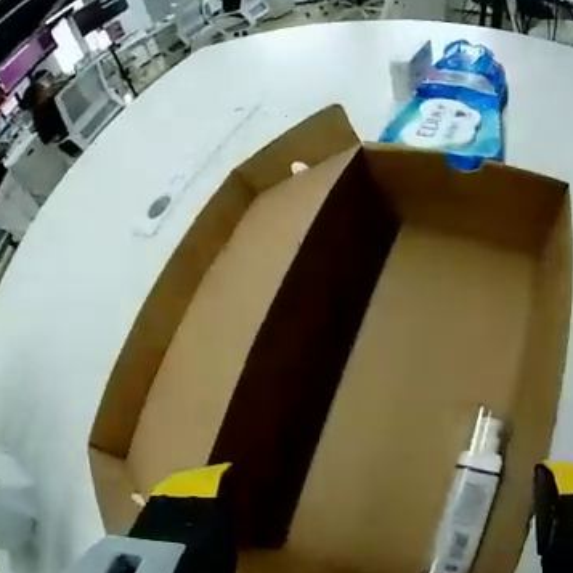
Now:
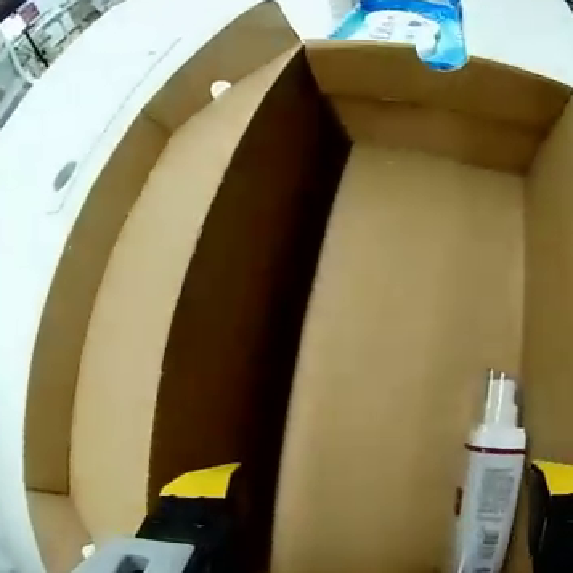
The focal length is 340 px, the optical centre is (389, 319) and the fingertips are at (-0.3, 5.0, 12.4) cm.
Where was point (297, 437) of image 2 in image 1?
[328, 443]
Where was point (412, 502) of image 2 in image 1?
[407, 505]
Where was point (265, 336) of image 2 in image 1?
[315, 367]
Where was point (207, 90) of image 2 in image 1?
[288, 167]
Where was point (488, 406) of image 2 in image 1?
[475, 436]
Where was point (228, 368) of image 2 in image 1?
[285, 385]
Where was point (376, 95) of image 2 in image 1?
[417, 187]
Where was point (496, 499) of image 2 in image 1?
[471, 509]
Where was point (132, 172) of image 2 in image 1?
[224, 219]
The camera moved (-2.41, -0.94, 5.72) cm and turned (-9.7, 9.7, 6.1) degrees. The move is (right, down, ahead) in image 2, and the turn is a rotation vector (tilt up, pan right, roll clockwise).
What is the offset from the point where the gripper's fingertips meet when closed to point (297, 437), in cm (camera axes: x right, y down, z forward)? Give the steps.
In image 1: (328, 443)
Lens distortion: small
With the camera's turn undone = (328, 443) rotated by (9.7, -9.7, -6.1) degrees = (281, 393)
Disparity in y = 393 - 437 = -44 px
Pixels from centre = 393 - 319 = 74 px
Depth = (focal length · move down - pixels from centre · move ahead) / disparity = (340 · (-0.94) - 74 · 5.72) / (-44) = (-319.6 - 423.28) / (-44) = -742.88 / (-44) = 16.9 cm
Right of the camera ≈ -4.9 cm
Down from the camera ≈ 6.3 cm
From the fingertips = (right, down, depth) - fingertips = (-4.9, 6.3, 16.9) - (-0.3, 5.0, 12.4) = (-4.6, 1.3, 4.5) cm
Between the fingers? no
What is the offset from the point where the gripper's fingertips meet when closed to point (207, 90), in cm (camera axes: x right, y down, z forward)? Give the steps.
In image 1: (288, 167)
Lens distortion: too large to triangulate
Estimated depth ≈ 16.6 cm
Right of the camera ≈ -12.3 cm
Down from the camera ≈ -15.5 cm
From the fingertips = (right, down, depth) - fingertips = (-12.3, -15.5, 16.6) - (-0.3, 5.0, 12.4) = (-12.0, -20.5, 4.2) cm
Between the fingers? no
